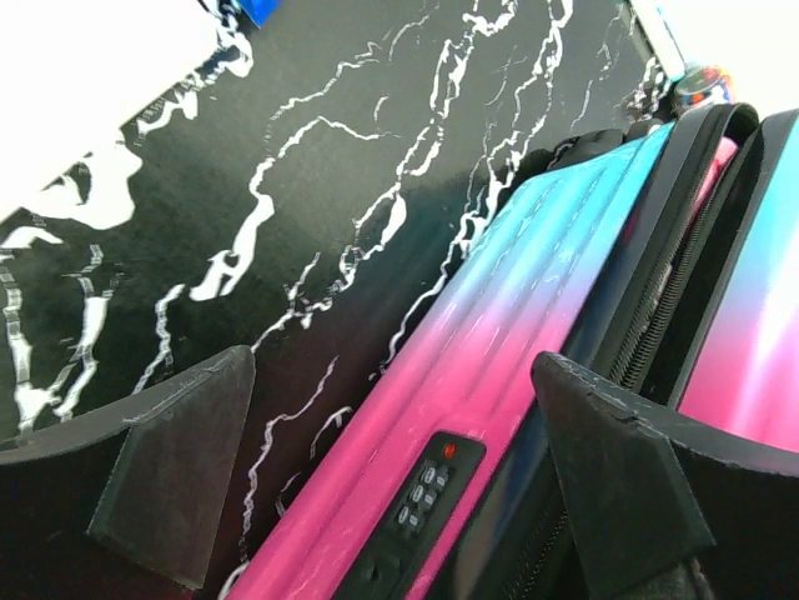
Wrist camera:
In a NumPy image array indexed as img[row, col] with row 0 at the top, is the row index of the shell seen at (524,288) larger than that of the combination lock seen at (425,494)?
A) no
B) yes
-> A
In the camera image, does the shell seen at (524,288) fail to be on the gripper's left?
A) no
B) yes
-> B
